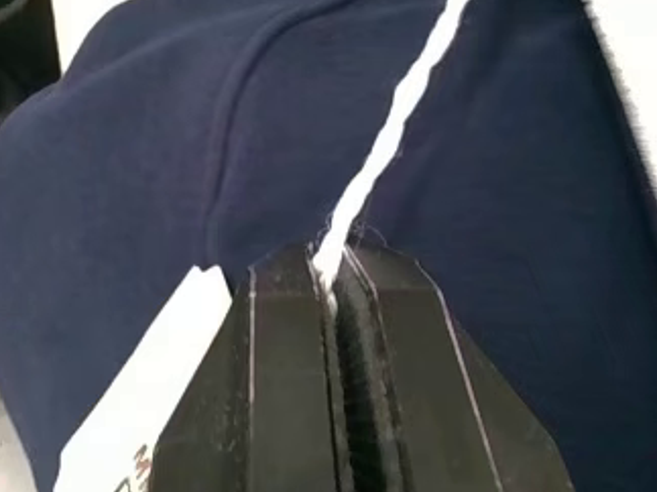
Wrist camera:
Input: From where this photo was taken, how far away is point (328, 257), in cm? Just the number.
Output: 9.1
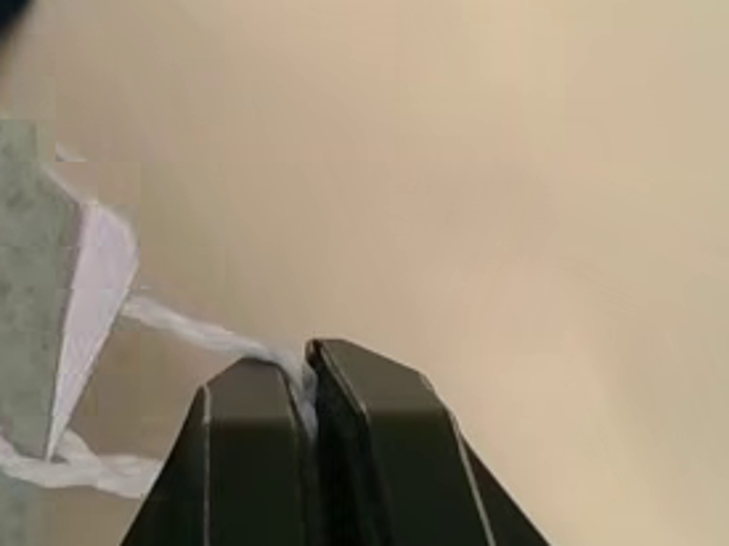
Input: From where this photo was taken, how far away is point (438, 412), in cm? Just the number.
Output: 7.8
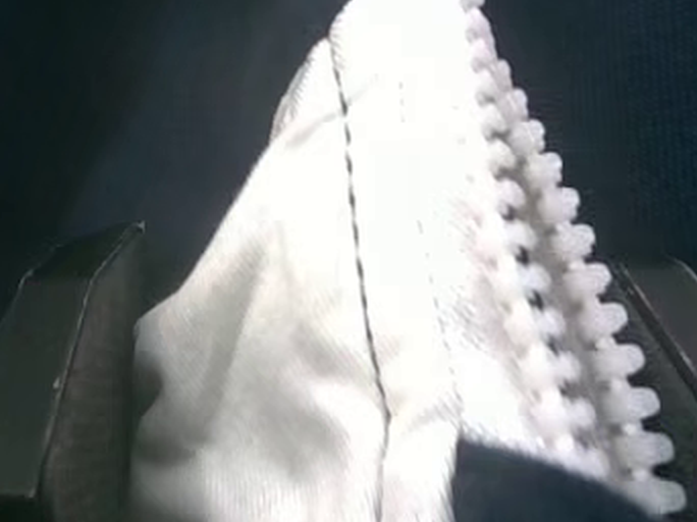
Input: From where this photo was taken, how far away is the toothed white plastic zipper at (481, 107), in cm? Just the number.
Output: 8.2
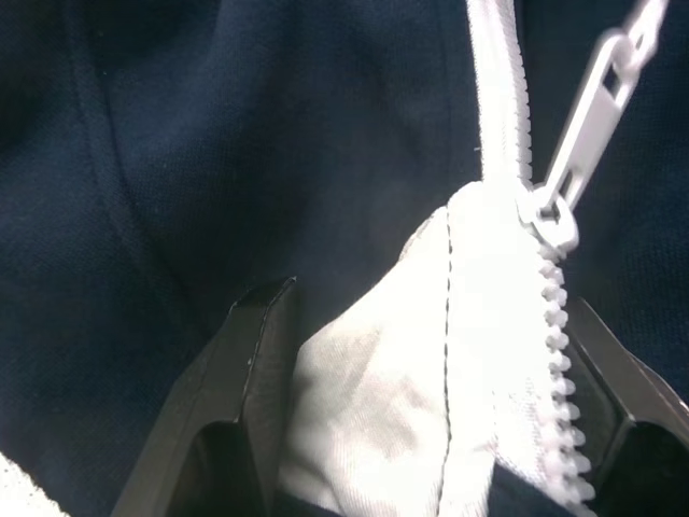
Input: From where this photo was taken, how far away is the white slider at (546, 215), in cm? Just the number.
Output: 7.5
